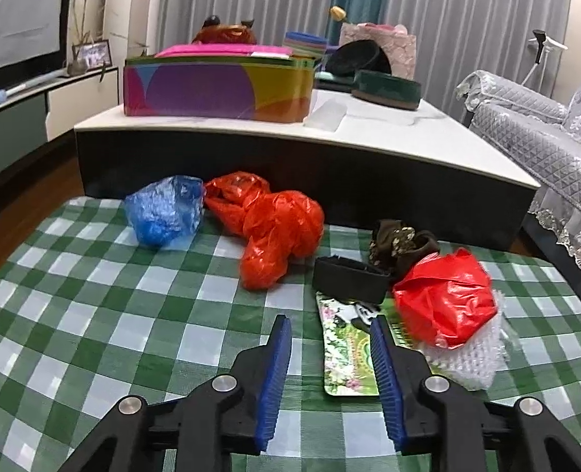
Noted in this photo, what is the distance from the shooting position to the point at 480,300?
197 mm

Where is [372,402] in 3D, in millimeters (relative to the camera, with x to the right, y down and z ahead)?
(52, 111, 186)

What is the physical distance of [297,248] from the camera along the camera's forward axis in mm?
272

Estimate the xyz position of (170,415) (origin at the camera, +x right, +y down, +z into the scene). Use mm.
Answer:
(-34, 47, 71)

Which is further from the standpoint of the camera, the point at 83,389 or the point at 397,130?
the point at 397,130

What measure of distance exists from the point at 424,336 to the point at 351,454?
0.098 meters

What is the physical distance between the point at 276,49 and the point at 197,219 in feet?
0.900

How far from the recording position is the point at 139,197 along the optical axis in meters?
0.286

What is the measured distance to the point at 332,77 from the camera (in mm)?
666

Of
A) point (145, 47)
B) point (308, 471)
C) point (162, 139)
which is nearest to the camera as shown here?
point (308, 471)

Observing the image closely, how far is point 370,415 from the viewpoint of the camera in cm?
17.7

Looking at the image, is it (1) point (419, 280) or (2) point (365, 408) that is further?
(1) point (419, 280)

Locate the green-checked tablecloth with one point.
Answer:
(74,321)

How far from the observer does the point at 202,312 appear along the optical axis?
0.241 m

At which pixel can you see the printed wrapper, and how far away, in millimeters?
(348,357), 196 millimeters

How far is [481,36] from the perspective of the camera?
1578 mm

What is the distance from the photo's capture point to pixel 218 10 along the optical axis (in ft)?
5.599

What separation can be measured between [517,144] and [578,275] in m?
0.621

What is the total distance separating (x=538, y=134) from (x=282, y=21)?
1650 millimetres
